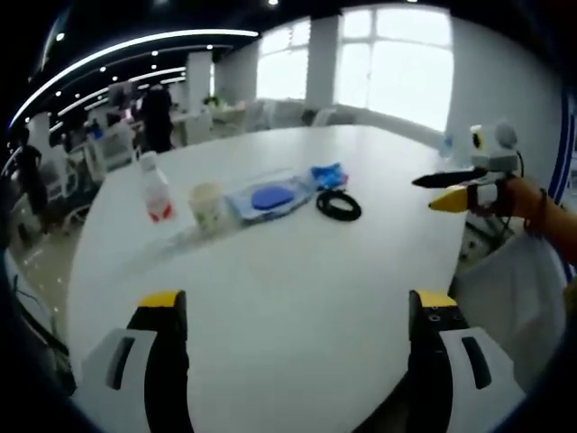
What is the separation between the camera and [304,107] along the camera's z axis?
2468 mm

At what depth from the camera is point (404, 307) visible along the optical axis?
231mm

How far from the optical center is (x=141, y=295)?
20.8 cm

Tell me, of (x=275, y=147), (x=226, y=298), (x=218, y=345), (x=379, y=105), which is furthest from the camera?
(x=379, y=105)

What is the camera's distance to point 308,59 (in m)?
2.509

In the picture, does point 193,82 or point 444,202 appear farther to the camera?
point 193,82

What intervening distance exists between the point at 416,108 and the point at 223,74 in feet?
18.383

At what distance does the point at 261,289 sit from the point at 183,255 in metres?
0.157

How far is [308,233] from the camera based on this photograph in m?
0.368

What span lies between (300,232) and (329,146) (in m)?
0.678

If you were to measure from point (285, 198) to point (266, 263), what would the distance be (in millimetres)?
188

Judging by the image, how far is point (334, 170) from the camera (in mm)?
558

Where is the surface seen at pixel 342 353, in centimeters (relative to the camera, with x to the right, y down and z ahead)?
(5.6, 17.1, 18.1)

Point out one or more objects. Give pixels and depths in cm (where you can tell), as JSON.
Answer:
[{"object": "small paper cup", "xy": [206, 206], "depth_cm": 30.7}, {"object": "coiled black cable", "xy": [339, 206]}, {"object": "small blue wrapped pack", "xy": [328, 175], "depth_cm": 52.9}, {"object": "white table", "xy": [297, 298], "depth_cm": 25.0}, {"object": "clear plastic bottle", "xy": [156, 187]}]

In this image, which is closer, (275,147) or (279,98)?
(275,147)

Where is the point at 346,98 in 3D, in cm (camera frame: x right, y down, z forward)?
(75.5, -168.7, 244.7)

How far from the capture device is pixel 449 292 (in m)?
0.239

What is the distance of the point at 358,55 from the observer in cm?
194.9
